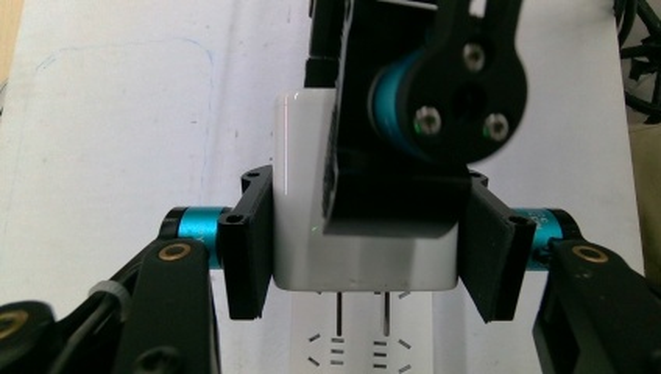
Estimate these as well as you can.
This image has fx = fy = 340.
<question>which of the point at column 585, row 198 and the white USB charger at pixel column 312, row 194 does the camera see from farther away
Format: JSON</question>
<answer>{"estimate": "point at column 585, row 198"}</answer>
<question>Along the viewing direction, how far away is the point at column 97, row 41? Measure in inches. Format: JSON</question>
<answer>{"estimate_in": 11.9}</answer>
<question>I'm trying to figure out if the point at column 201, row 139 or the point at column 353, row 324 is closer to the camera. Which? Format: JSON</question>
<answer>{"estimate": "point at column 353, row 324"}</answer>
